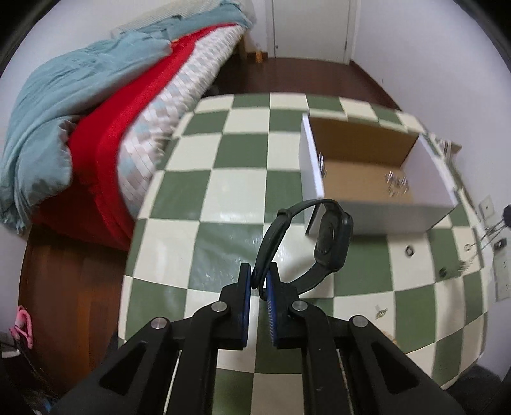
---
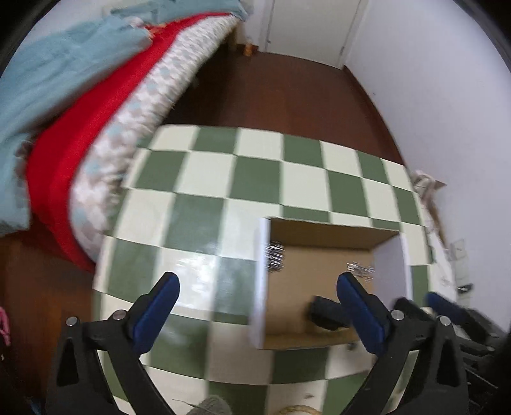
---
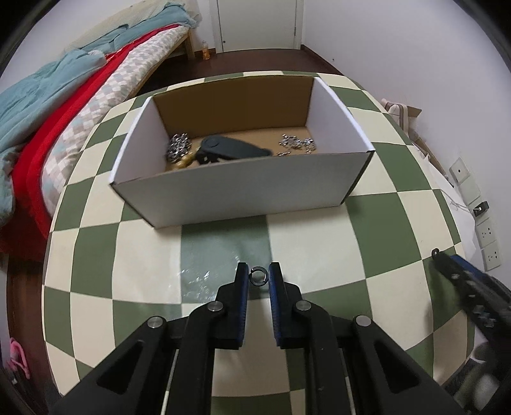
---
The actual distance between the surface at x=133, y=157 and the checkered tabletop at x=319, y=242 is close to 16.3 centimetres.
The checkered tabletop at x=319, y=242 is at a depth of 15.2 centimetres.
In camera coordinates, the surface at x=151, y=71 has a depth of 55.6 centimetres.
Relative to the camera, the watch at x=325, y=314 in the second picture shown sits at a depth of 16.2 centimetres.
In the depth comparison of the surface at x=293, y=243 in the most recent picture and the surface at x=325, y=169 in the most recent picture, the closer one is the surface at x=325, y=169 in the most recent picture.
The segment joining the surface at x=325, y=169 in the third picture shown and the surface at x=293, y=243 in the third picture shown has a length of 6.4 centimetres.
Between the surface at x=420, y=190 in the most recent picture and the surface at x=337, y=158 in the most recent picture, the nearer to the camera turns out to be the surface at x=337, y=158 in the most recent picture.
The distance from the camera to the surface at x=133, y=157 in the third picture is 12.5 centimetres.
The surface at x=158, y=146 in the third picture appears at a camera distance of 17.3 centimetres.
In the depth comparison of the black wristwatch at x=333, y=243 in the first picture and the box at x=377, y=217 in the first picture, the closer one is the black wristwatch.
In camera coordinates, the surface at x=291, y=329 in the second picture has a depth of 19.9 centimetres.
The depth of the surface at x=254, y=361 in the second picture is 18.0 centimetres.
